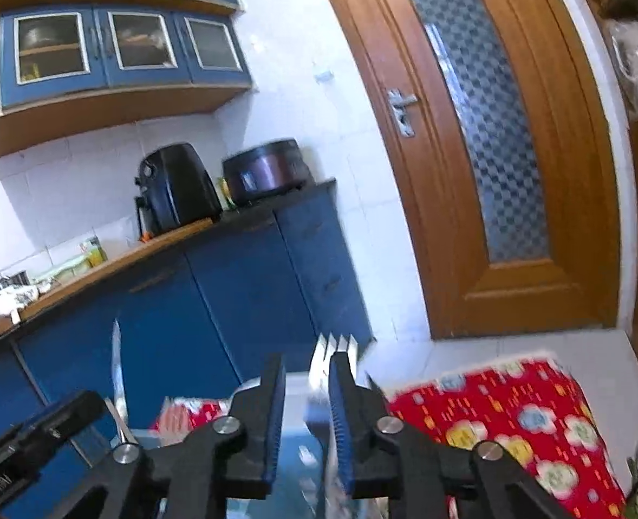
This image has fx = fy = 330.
Camera distance of the spot at pixel 453,213? A rough figure will do.
1.16 metres
Which is at a greater distance from the camera, the spot at pixel 83,238 or the spot at pixel 484,434?
the spot at pixel 83,238
Given the spot at pixel 349,209 and the spot at pixel 286,208, return the one farther from the camera.
the spot at pixel 349,209
farther from camera: the spot at pixel 61,267 or the spot at pixel 325,324?
the spot at pixel 325,324
Please determine how far apart the spot at pixel 453,213 and the spot at pixel 61,267 are. A rough figure will do.
1.37 metres
